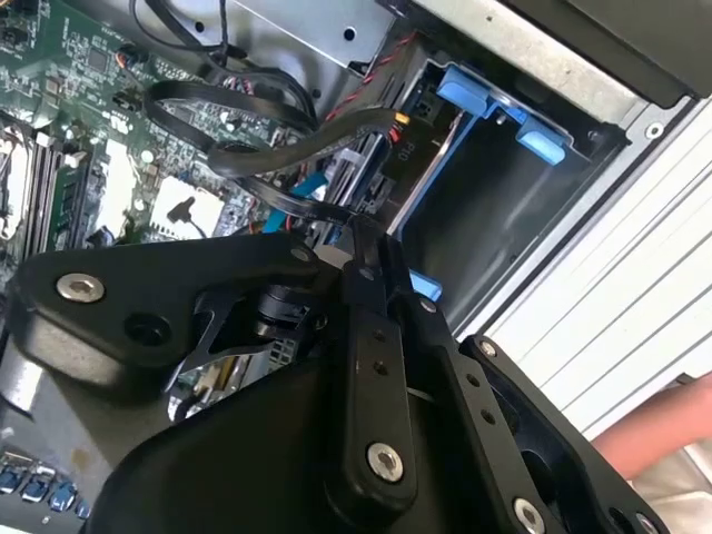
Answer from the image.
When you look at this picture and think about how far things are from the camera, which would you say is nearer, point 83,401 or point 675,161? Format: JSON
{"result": "point 83,401"}
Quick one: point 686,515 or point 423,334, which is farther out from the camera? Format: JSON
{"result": "point 686,515"}
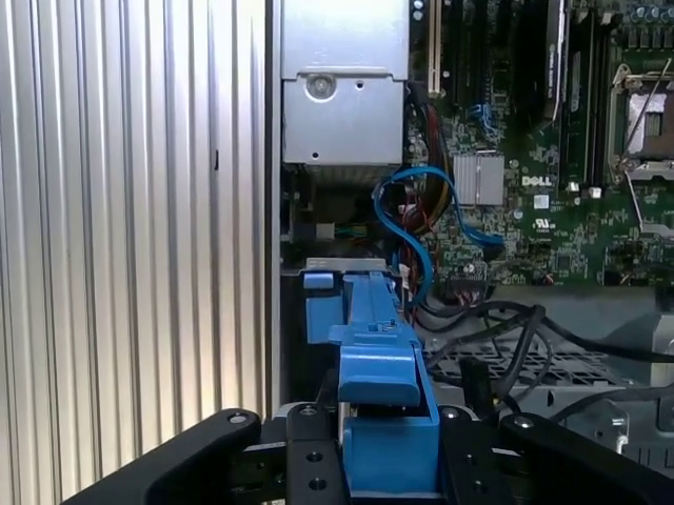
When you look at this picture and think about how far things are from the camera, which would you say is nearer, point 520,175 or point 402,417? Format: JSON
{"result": "point 402,417"}
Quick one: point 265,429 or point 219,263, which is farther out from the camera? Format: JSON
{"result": "point 219,263"}
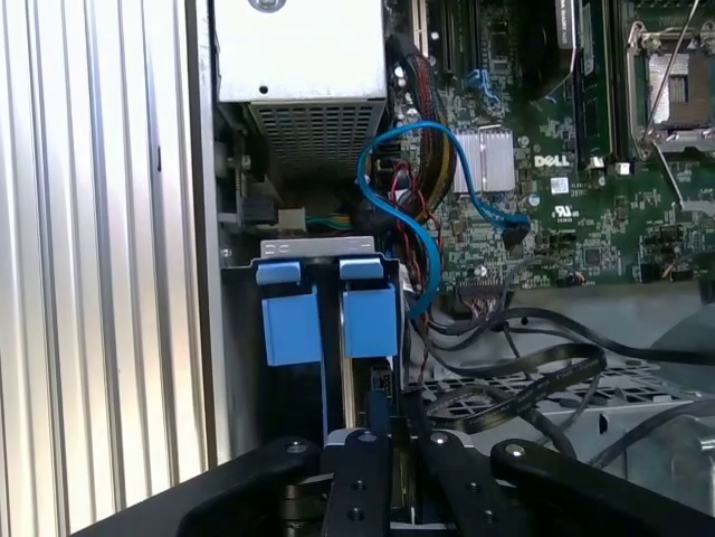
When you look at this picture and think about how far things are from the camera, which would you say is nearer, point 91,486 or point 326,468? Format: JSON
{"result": "point 326,468"}
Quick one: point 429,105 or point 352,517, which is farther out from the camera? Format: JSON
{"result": "point 429,105"}
